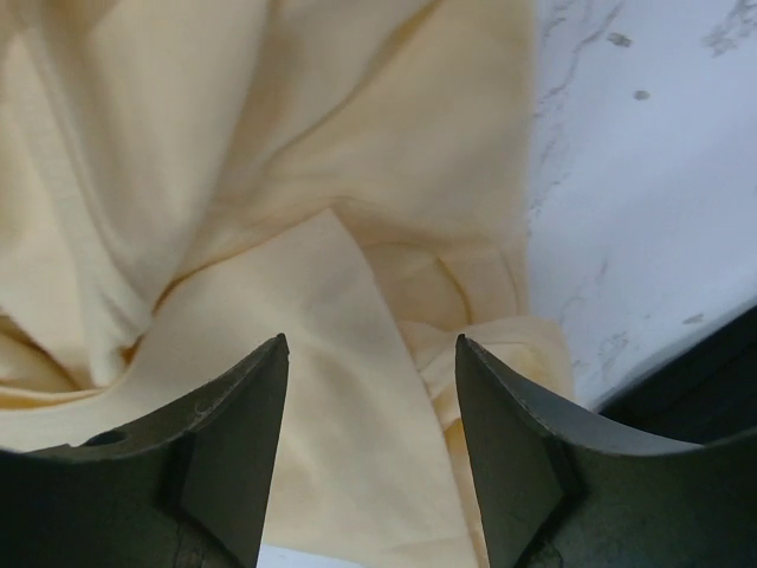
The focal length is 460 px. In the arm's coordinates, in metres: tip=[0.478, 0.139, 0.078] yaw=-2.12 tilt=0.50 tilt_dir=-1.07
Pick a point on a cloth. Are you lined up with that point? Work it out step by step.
Cloth: at (232, 172)
Going straight down, the gripper lands at: (335, 278)
Gap right in the image ≈ -0.036 m
Gap up in the image ≈ 0.052 m
Image right, in the arm's axes = (cos(yaw), sin(yaw)) = (cos(-2.12), sin(-2.12)) = (-0.522, -0.853)
Image up, in the arm's axes = (-sin(yaw), cos(yaw)) = (0.853, -0.522)
Move = gap right * image right + gap up * image up = -0.036 * (-0.522, -0.853) + 0.052 * (0.853, -0.522) = (0.063, 0.004) m
Goal = tip + move = (0.478, 0.139) + (0.063, 0.004) = (0.541, 0.143) m
Distance to move = sqrt(0.063^2 + 0.004^2) = 0.063 m
Lined up (within 0.02 m)? 0.063 >= 0.02, so no
